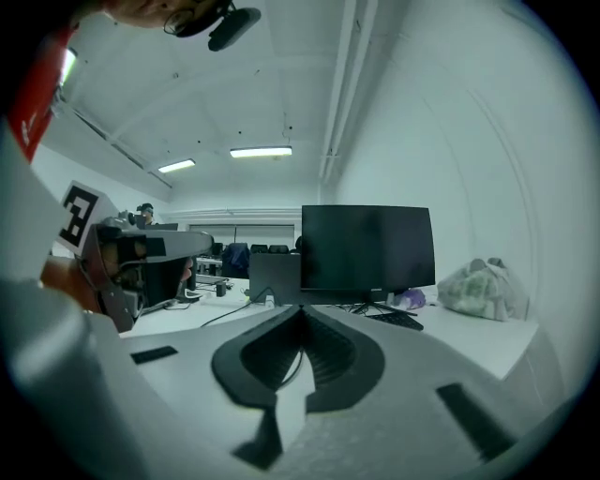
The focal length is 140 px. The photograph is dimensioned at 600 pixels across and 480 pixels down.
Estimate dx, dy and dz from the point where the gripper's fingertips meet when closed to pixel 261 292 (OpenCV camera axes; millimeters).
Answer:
(-184, 220, 517)

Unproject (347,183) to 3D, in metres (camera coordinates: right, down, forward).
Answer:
(0.892, -1.014, 2.568)

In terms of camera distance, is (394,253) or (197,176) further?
(197,176)

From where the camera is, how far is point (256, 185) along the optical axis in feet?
11.906

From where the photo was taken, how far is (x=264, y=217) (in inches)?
149.17

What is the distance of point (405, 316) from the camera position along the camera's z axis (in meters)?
0.384

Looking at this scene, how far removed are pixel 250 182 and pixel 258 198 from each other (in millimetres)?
545

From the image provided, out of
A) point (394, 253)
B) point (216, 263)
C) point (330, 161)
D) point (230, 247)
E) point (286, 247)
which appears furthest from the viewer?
point (216, 263)

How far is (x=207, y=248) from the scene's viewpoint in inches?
5.95

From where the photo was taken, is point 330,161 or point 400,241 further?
point 330,161

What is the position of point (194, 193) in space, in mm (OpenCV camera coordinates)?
(-3342, -1308, 3682)

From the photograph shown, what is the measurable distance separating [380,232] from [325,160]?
8.830 ft

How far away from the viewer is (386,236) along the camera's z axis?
54.0cm

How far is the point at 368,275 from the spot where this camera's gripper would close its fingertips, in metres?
0.514

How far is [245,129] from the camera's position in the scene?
2.405 meters

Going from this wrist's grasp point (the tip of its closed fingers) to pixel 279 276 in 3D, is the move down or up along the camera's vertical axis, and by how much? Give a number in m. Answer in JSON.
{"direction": "down", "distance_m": 0.136}

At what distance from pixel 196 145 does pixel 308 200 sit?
318.2 cm

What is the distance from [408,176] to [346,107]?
1323mm

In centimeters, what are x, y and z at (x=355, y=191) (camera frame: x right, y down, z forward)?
(88.0, -70.8, 213.9)

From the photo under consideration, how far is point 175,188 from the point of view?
373.6 centimetres

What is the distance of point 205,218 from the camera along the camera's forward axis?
3862mm

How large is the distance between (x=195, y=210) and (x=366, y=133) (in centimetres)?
455.9

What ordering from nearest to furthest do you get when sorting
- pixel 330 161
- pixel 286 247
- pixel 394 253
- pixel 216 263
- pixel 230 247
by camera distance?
pixel 394 253, pixel 230 247, pixel 286 247, pixel 330 161, pixel 216 263

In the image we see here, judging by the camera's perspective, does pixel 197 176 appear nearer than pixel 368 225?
No

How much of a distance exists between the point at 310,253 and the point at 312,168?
3555 millimetres

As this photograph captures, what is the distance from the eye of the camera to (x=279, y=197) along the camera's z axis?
141.28 inches

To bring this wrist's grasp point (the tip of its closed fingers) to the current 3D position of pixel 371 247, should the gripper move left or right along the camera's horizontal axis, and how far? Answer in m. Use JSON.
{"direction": "right", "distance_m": 0.295}
